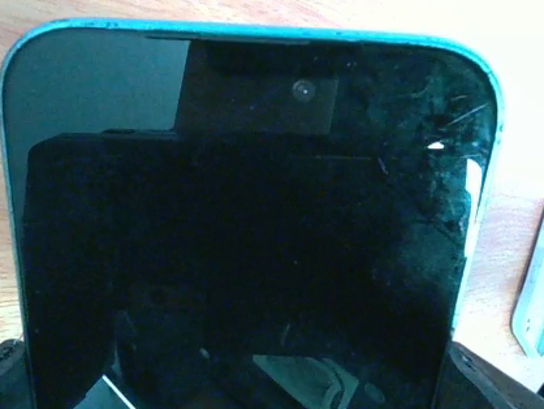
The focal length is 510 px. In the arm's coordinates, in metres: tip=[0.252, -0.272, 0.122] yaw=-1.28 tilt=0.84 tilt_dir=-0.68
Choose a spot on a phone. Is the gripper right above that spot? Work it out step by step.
Phone: at (247, 203)
Where the gripper would land: (230, 370)
Gap right in the image ≈ -0.009 m, ignoring height (the point only appears right of the landing spot because of the viewpoint)
Gap up in the image ≈ 0.033 m
Image right, in the arm's axes = (cos(yaw), sin(yaw)) = (cos(-1.28), sin(-1.28)) = (0.287, -0.958)
Image up, in the arm's axes = (-sin(yaw), cos(yaw)) = (0.958, 0.287)
Move = gap right · image right + gap up · image up = -0.009 · (0.287, -0.958) + 0.033 · (0.958, 0.287) = (0.029, 0.018) m
New position = tip + move = (0.252, -0.272) + (0.029, 0.018) = (0.281, -0.254) m
Distance to move = √(0.029² + 0.018²) = 0.034 m
Lined up (within 0.02 m)? 0.034 ≥ 0.02, so no
